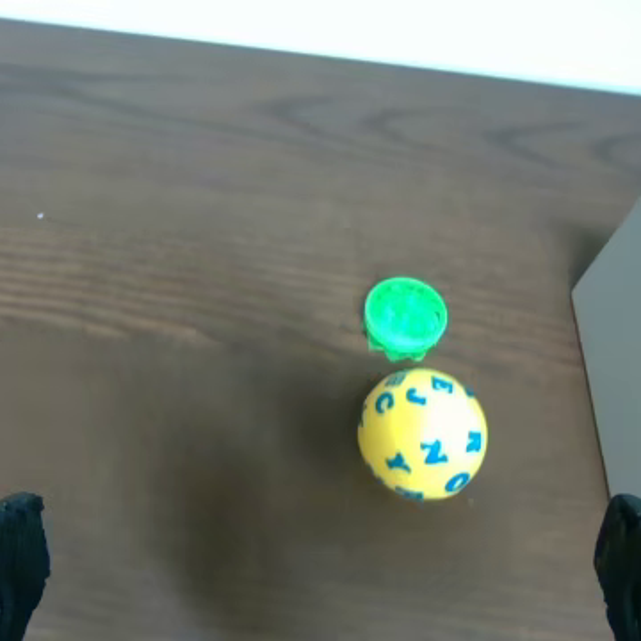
| width across the blue-lettered yellow ball @ (422,428) (metres) | 0.06 |
